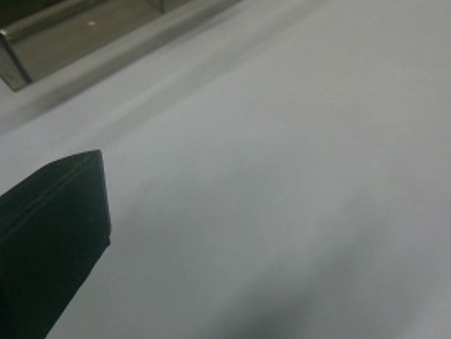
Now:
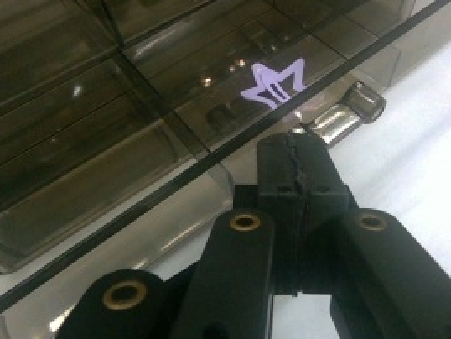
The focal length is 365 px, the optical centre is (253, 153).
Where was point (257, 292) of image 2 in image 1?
on the gripper
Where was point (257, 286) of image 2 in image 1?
on the gripper
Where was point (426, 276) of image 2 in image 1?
on the gripper
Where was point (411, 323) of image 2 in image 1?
on the gripper
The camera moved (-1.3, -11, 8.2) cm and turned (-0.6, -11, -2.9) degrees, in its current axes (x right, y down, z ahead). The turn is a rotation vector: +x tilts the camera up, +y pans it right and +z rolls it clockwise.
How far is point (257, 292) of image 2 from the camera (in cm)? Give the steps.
In image 1: it moves with the camera, so can't triangulate
Estimated depth ≈ 5.5 cm
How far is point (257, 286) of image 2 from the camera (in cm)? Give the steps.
In image 1: it moves with the camera, so can't triangulate
Estimated depth ≈ 5.7 cm
